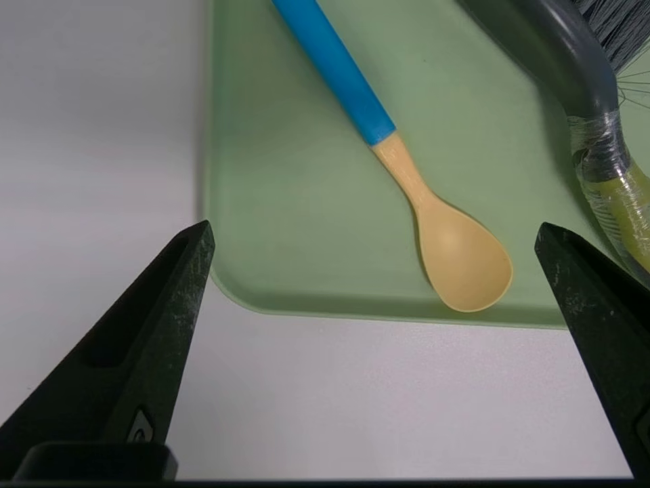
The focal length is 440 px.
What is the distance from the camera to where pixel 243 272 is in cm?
22.4

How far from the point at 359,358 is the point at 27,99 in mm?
205

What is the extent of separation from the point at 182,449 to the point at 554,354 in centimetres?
22.9

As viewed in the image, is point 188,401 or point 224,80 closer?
point 224,80

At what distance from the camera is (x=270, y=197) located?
213mm

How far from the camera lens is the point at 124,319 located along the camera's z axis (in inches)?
3.34

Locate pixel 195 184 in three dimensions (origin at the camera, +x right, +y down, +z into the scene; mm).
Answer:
(-62, -28, 210)

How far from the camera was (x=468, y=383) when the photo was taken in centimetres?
25.9

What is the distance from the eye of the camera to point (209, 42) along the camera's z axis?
190 mm

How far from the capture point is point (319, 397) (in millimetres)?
254

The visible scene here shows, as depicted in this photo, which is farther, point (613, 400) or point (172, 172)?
point (172, 172)

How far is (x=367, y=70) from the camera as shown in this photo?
0.197 meters

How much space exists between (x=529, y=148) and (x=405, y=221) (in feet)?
0.233

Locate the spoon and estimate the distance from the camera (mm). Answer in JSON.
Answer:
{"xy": [442, 237], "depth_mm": 221}

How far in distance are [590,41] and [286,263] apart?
16.1cm

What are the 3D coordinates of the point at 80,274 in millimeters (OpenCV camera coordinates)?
(-122, 15, 220)

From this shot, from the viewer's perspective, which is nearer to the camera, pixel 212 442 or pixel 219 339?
pixel 219 339

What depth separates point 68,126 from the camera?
0.649ft
